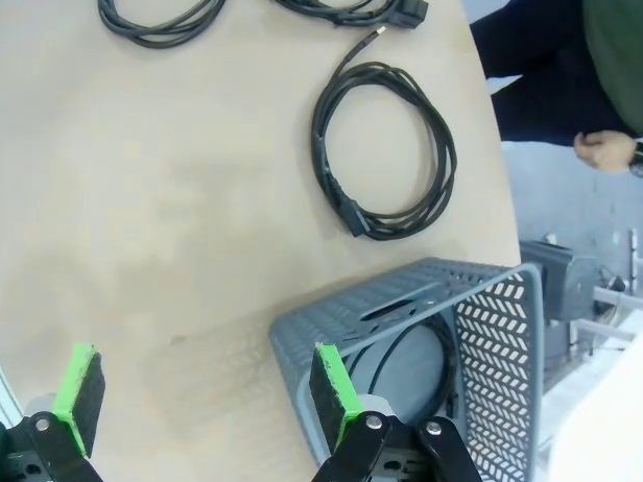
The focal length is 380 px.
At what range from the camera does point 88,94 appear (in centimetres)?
26.3

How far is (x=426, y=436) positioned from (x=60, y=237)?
312 millimetres

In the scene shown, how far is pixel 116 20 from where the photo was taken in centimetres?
25.2

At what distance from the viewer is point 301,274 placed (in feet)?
1.13

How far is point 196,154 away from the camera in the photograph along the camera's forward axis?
0.30 metres

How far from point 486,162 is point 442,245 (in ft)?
0.38

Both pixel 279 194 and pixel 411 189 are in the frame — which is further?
pixel 411 189

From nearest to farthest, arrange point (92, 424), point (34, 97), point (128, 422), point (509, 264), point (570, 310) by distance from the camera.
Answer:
point (92, 424) → point (34, 97) → point (128, 422) → point (509, 264) → point (570, 310)

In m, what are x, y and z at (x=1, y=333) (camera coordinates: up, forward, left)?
(-0.083, 0.252, 0.295)

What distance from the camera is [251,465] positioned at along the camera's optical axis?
0.35 m

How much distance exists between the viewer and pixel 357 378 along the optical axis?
375 mm

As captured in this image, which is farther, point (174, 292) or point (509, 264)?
point (509, 264)

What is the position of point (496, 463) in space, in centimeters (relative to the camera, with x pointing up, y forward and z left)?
(-28.3, 39.0, -22.3)

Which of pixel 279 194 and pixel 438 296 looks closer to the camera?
pixel 438 296

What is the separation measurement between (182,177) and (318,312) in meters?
0.16

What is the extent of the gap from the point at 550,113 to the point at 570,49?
14.5 centimetres

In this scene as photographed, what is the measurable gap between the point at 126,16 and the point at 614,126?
73.6 cm

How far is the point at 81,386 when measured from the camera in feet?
0.31

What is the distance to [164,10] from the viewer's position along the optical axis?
275 mm

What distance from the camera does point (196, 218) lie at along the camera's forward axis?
0.31 metres

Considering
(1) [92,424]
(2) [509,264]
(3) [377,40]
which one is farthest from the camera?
(2) [509,264]

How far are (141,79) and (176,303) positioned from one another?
19.5 centimetres

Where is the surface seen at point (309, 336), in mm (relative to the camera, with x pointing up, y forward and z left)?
(-71, 279, 9)
